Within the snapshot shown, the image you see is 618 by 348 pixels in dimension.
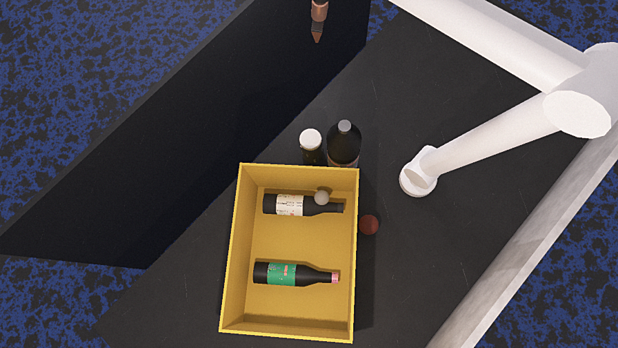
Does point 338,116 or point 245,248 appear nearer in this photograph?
point 245,248

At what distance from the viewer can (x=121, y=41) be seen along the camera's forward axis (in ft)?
7.54

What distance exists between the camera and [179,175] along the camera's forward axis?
61.26 inches

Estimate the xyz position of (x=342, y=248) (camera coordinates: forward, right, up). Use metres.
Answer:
(1.136, 0.096, -0.213)

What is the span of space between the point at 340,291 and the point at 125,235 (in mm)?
920

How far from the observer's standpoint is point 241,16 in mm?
1203

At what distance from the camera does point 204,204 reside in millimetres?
1938

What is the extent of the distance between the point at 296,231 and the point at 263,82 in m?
0.69

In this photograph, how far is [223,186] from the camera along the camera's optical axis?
196.9 cm

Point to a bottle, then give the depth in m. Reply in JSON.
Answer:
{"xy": [297, 205], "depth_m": 1.119}

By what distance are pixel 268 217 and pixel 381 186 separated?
0.35 meters

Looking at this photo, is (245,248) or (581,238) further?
(581,238)

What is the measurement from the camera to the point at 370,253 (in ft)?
3.71

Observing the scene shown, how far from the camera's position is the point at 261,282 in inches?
42.60

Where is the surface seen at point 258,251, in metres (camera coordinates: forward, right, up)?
(1.149, -0.145, -0.226)

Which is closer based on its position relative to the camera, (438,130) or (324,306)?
(324,306)

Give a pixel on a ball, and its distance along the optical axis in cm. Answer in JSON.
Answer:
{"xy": [321, 197], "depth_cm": 109.2}

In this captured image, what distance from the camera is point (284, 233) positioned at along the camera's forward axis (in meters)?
1.16

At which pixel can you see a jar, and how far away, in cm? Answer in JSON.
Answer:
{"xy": [311, 145], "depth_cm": 110.1}

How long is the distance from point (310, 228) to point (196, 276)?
355 mm
